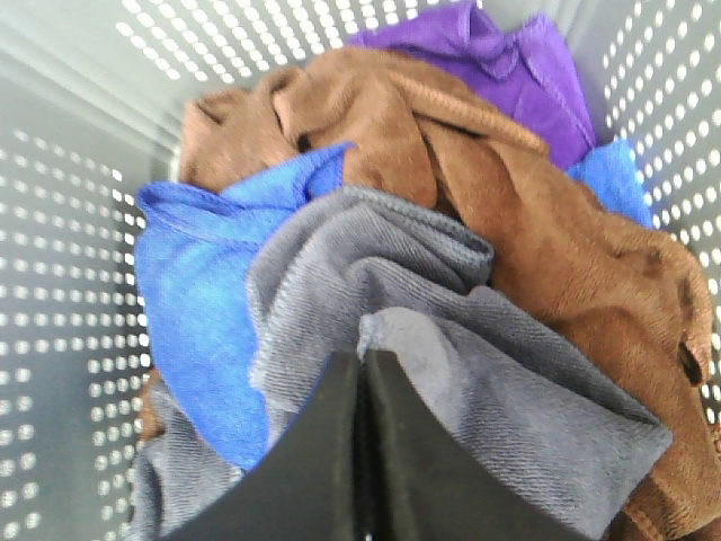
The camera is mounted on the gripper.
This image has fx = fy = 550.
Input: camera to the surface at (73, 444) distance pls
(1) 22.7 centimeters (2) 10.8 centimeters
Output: (1)
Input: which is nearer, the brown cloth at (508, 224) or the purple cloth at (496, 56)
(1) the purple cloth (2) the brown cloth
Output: (2)
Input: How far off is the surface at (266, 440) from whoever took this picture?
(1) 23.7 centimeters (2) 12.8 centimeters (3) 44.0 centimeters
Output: (1)
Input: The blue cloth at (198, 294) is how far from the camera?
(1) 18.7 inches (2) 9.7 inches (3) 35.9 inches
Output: (2)
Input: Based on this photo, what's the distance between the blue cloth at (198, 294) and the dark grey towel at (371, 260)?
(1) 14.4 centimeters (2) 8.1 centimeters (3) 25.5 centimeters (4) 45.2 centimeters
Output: (2)
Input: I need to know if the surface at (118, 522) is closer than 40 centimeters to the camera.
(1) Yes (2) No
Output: (1)
